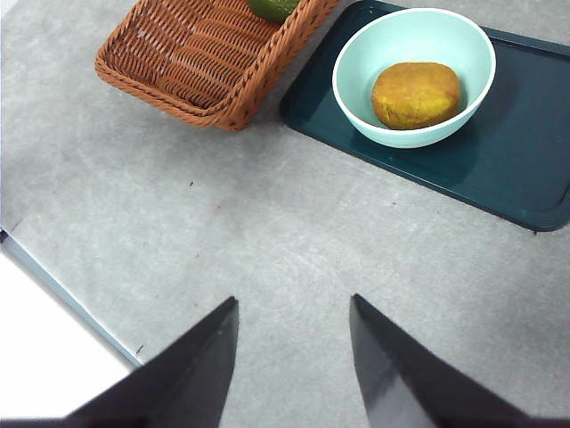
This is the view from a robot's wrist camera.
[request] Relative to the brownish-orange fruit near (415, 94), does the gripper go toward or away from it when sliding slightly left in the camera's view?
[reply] Away from.
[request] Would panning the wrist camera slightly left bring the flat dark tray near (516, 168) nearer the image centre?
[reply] No.
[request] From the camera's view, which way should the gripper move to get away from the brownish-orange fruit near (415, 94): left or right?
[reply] Left.
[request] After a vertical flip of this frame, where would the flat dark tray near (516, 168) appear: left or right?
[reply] Right.
